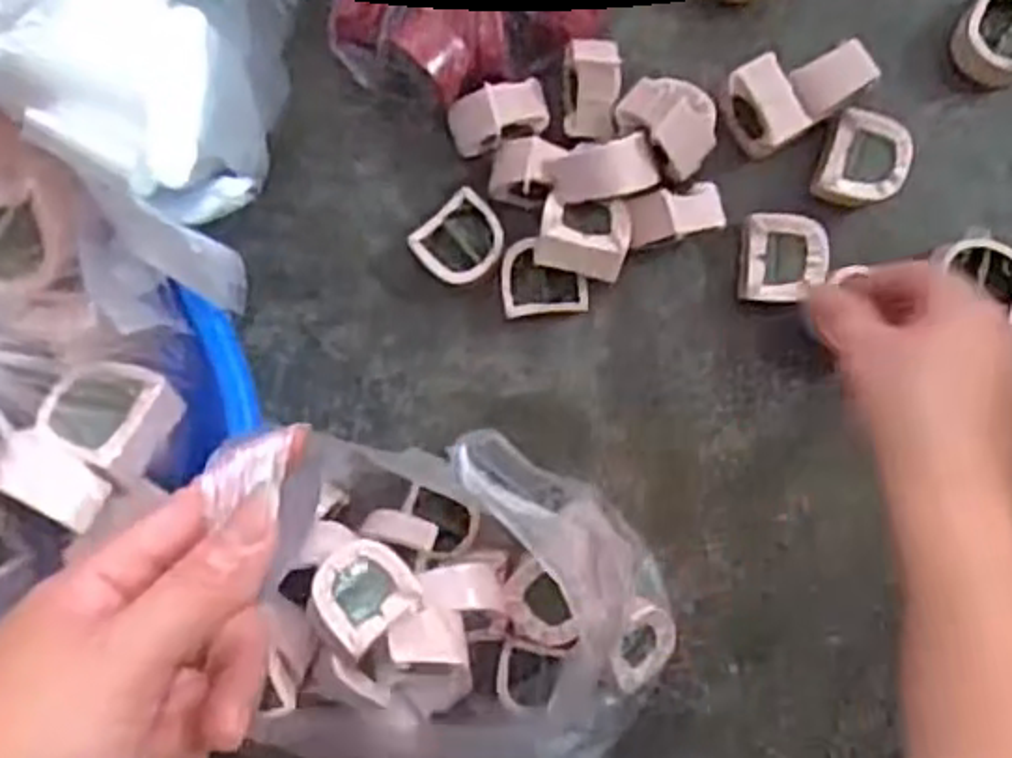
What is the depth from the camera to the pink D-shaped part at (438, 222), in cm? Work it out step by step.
Edge pixels: (427, 271), (494, 210)
True size parallel to the image plane ≈ 5.0 cm
Apparent size = √((494 − 427)² + (271 − 210)²) = 91 px
Focal length ≈ 1080 px
Depth = focal length × true size / apparent size = 1080 × 5.0 / 91 = 59.3 cm
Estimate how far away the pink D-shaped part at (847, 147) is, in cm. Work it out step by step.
Edge pixels: (883, 114), (848, 206)
True size parallel to the image plane ≈ 5.4 cm
Apparent size = √((883 − 848)² + (206 − 114)²) = 98 px
Depth = focal length × true size / apparent size = 1080 × 5.4 / 98 = 59.5 cm
